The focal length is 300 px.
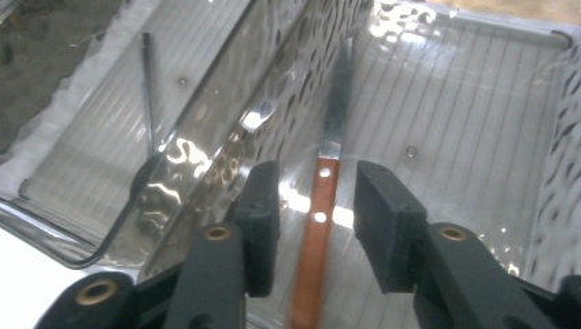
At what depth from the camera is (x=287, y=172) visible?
19.5cm

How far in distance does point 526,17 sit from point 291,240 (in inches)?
9.05

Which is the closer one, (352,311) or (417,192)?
(352,311)

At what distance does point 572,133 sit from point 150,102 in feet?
0.912

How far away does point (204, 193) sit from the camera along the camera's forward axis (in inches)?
4.77

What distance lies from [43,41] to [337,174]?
22.3cm

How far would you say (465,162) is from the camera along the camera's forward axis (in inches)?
7.27

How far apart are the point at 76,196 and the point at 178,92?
0.347 feet

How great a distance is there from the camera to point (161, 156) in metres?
0.124

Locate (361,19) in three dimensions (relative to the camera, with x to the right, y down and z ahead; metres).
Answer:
(0.058, -0.118, 0.242)

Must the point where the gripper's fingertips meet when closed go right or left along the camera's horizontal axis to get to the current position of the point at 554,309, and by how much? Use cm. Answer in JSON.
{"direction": "right", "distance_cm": 4.0}

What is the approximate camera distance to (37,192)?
0.217 metres

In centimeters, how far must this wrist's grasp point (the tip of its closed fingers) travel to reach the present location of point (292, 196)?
7.8

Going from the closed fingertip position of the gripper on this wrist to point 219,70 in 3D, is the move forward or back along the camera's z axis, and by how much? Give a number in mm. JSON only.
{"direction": "forward", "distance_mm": 33}

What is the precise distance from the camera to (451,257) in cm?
5.7

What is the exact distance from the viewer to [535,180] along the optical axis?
0.174 metres

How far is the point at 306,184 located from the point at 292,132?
0.034 metres

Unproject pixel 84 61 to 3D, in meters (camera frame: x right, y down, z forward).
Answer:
(-0.164, -0.083, 0.236)

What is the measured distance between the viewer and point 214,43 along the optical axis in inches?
9.91

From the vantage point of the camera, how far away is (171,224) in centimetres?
10.4

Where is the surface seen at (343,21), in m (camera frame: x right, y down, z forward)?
(0.038, -0.101, 0.210)

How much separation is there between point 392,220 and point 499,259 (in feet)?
0.446

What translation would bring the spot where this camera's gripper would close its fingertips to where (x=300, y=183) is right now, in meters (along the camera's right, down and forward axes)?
(-0.002, 0.005, 0.079)

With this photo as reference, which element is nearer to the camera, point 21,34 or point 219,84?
point 219,84

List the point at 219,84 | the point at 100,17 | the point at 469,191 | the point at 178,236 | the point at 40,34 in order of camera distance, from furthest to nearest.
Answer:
the point at 100,17
the point at 40,34
the point at 469,191
the point at 219,84
the point at 178,236

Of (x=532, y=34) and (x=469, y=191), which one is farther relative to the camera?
(x=532, y=34)

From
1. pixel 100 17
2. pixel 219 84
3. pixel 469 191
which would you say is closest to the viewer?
pixel 219 84
